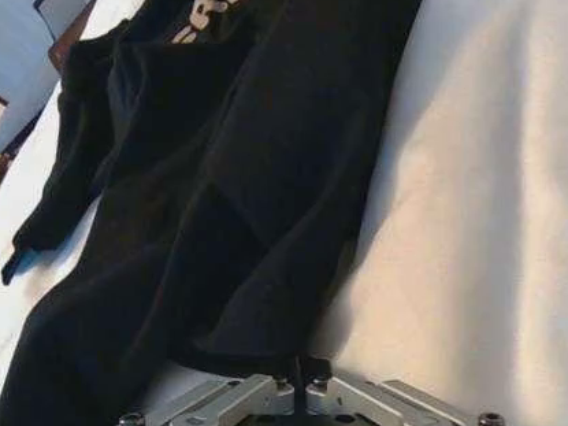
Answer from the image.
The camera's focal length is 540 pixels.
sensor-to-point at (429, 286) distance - 17.9 centimetres.
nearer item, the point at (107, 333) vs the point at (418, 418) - The point at (418, 418).
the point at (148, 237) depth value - 32.1 centimetres.
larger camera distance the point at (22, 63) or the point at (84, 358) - The point at (22, 63).
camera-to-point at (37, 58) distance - 408.3 centimetres.
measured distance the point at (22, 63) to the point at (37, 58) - 14.7 centimetres.
